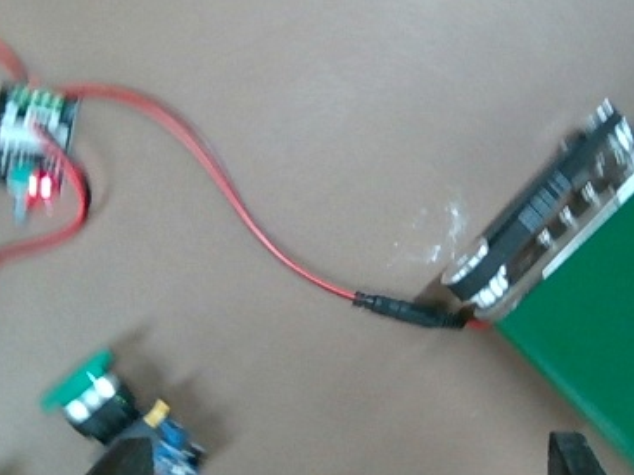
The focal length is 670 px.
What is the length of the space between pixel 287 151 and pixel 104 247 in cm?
10.5

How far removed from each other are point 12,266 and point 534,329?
0.850 feet

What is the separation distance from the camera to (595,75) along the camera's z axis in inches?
13.62

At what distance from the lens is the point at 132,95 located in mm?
350

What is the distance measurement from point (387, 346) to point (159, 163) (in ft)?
0.500

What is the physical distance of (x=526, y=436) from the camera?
360 mm

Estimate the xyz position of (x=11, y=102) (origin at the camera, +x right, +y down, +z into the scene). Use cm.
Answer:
(-15.0, -6.7, 34.5)

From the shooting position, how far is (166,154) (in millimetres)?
354

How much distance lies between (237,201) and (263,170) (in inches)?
0.82

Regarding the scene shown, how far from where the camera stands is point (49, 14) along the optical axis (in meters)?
0.350

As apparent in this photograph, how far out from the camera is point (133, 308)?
36.0 centimetres

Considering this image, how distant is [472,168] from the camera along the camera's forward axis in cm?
35.1

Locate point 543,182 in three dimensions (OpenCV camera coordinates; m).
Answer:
(0.106, -0.026, 0.305)

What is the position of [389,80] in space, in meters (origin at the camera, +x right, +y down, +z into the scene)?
(0.039, -0.083, 0.349)

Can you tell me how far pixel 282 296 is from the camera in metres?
0.357

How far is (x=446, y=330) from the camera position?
0.357m

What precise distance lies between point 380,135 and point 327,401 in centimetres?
14.3

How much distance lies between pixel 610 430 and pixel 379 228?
14.8 cm
